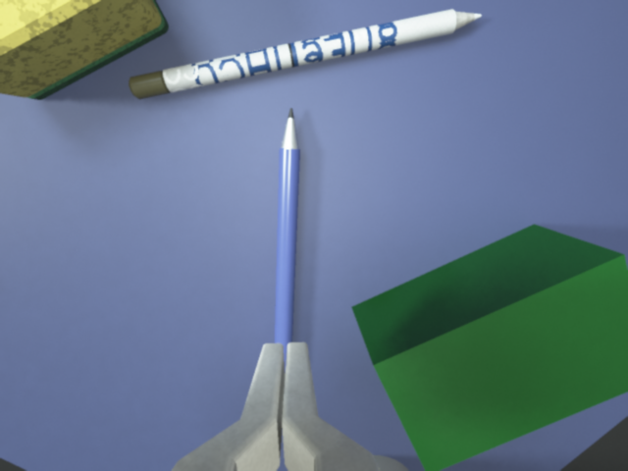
Advance the TCP 3 centimetres along its approach direction: would it remain short of the block at x=500, y=341? no
Quick sanity check: is the pen at x=287, y=234 closer than 3 centimetres to the end effector tips? no
Compute the distance along the gripper's forward axis from the finger tips to pixel x=321, y=1. (Unit: centimeters) 6.2 centimetres.
